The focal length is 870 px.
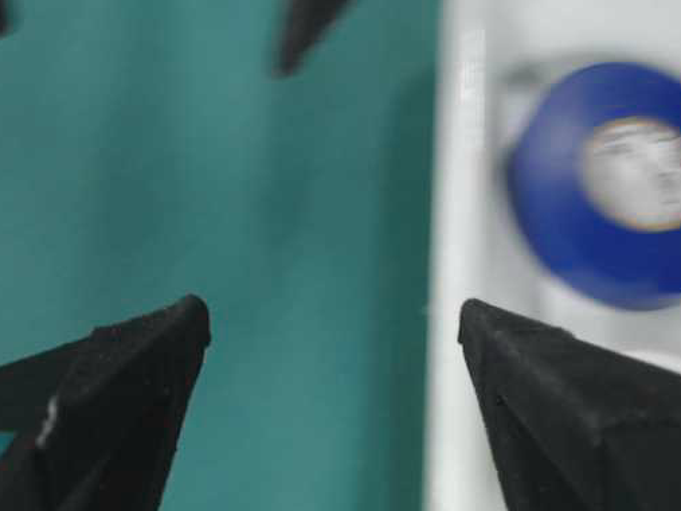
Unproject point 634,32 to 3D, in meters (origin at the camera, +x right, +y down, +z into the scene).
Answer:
(0.093, -0.070, 0.276)

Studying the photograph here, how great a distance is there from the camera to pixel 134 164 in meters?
0.26

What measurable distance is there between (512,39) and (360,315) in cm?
10.1

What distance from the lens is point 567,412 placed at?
0.335ft

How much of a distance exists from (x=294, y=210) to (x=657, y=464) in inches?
7.48

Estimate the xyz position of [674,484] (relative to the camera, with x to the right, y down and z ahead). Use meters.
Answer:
(0.031, 0.021, 0.079)

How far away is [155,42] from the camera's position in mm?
278

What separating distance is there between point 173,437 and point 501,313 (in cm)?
5.5

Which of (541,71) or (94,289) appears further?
(541,71)

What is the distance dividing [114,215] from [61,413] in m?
0.17

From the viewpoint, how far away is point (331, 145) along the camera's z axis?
272 mm

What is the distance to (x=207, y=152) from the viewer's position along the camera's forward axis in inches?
10.51

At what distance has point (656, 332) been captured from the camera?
0.853 ft

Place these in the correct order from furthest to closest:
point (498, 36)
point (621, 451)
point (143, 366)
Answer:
point (498, 36), point (143, 366), point (621, 451)

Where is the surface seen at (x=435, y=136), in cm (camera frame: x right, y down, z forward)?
(3.0, -3.8, 27.7)

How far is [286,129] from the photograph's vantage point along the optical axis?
0.27 meters

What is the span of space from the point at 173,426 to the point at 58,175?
146 millimetres

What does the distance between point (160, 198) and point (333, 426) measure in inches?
3.33

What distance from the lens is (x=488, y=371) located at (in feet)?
0.45

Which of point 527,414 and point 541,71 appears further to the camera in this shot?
point 541,71

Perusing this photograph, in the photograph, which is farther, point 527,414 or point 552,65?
point 552,65

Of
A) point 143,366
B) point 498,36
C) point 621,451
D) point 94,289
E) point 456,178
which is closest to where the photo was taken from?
point 621,451

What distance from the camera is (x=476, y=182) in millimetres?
227
